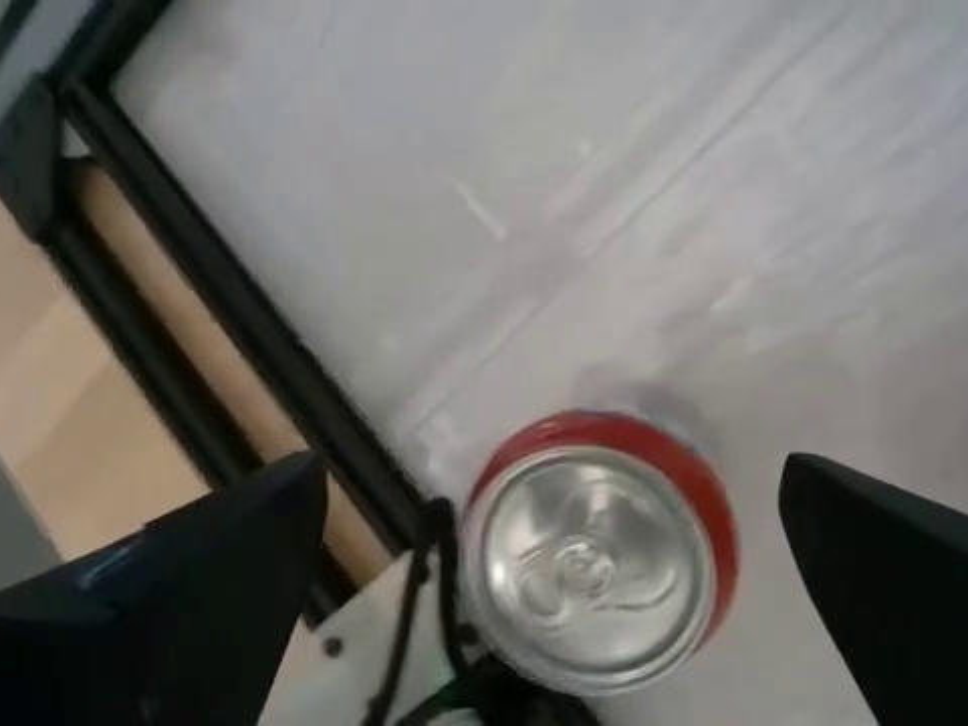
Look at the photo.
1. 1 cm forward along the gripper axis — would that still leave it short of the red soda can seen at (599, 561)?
Yep
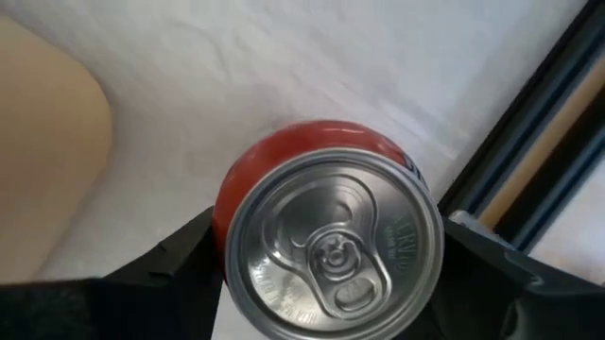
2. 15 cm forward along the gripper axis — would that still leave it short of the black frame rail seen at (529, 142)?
Nope
